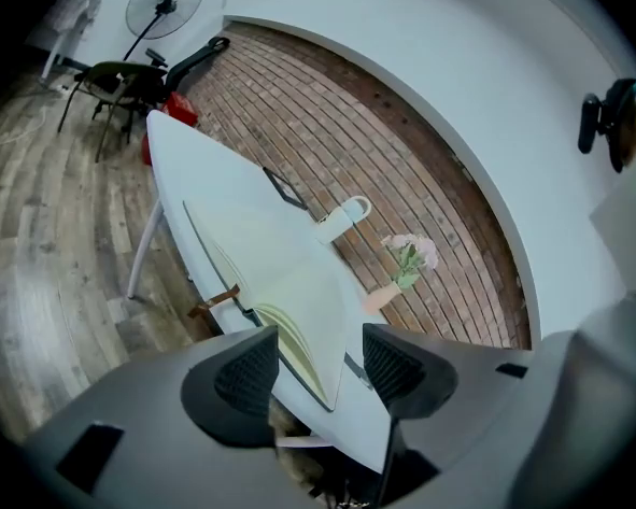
Q: Check the photo: how much farther is the point at (x=376, y=179) than the point at (x=321, y=230)?
A: 0.090 metres
Q: What's the depth to the point at (x=386, y=189)?
A: 0.629 metres
Q: Where along the depth axis is the point at (x=191, y=224), counting from the camera?
A: 0.155 metres
Q: what depth is the point at (x=324, y=237) at
A: 0.550 metres
Q: Of the point at (x=301, y=361) and the point at (x=207, y=276), which has the smaller depth?
A: The point at (x=207, y=276)
